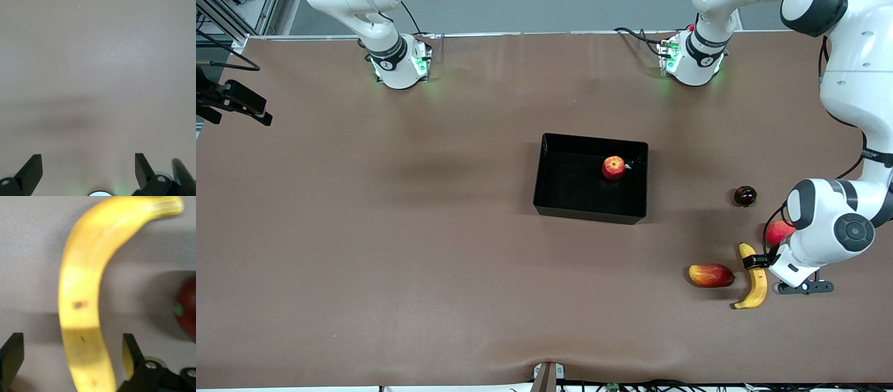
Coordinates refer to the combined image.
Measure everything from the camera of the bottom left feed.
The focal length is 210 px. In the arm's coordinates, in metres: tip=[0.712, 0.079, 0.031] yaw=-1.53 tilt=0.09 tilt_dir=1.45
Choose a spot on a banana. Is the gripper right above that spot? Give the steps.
Banana: at (84, 283)
Spot straight below the gripper: (72, 348)
Offset right in the picture ~ 0.010 m
Offset up in the picture ~ 0.053 m
Picture right, in the arm's axes = (cos(yaw), sin(yaw)) = (cos(-1.53), sin(-1.53)) = (0.041, -0.999)
Picture up, in the arm's axes = (-sin(yaw), cos(yaw)) = (0.999, 0.041)
Move = offset right * picture right + offset up * picture up = 0.010 * (0.041, -0.999) + 0.053 * (0.999, 0.041) = (0.053, -0.008) m
New position = tip + move = (0.712, 0.079) + (0.053, -0.008) = (0.765, 0.071) m
Distance to move = sqrt(0.053**2 + (-0.008)**2) = 0.054 m
Lined up (within 0.02 m)? 0.054 >= 0.02, so no
